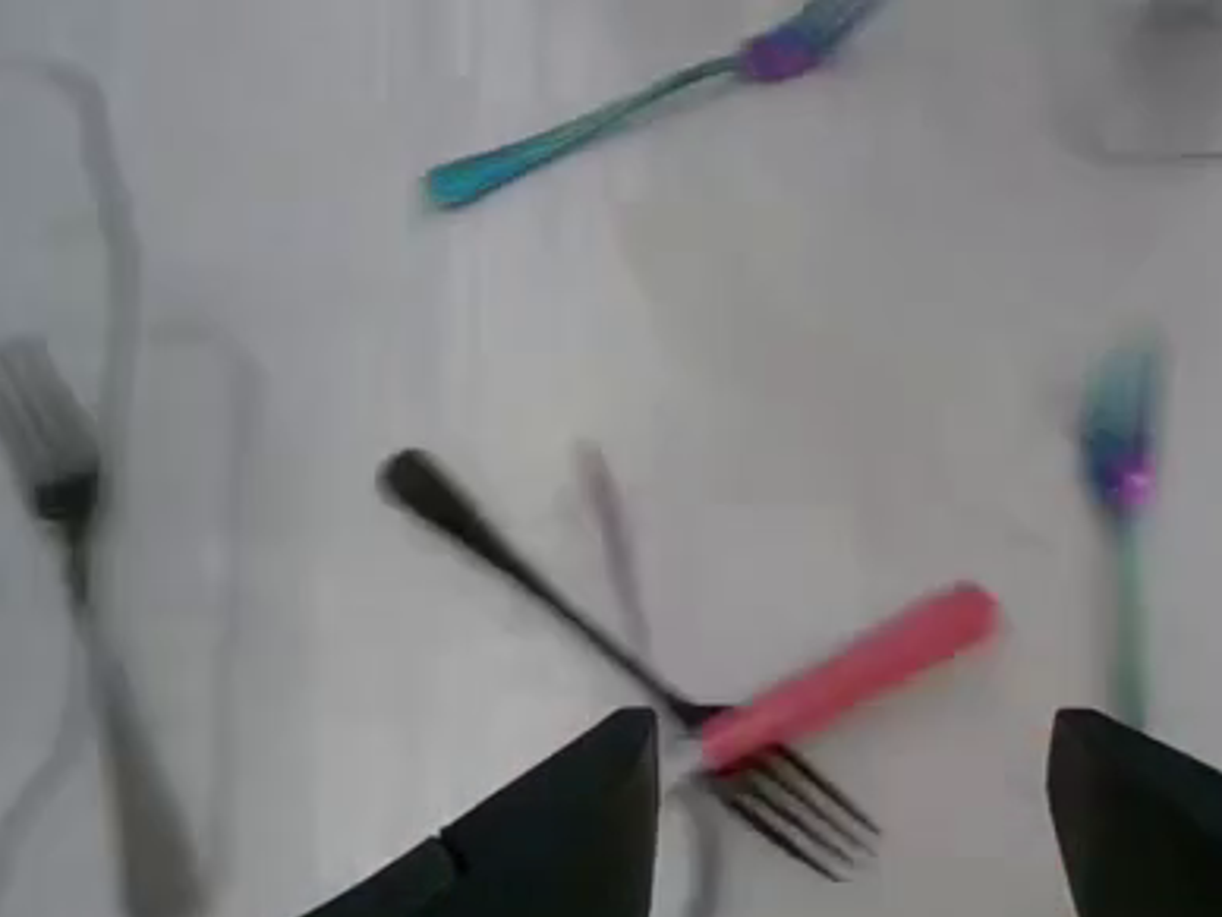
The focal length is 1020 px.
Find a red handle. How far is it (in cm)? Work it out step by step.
Pixel: (946, 625)
Edges: (707, 752), (990, 599)
Apparent size = √((990 − 707)² + (752 − 599)²) = 322 px
True size ≈ 9.6 cm
Depth = focal length × true size ÷ apparent size = 1020 × 9.6 ÷ 322 = 30.4 cm
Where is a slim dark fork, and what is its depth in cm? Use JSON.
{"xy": [42, 426], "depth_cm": 34.8}
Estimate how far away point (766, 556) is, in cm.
34.6
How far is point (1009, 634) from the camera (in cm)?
34.0
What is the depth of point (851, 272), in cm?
39.6
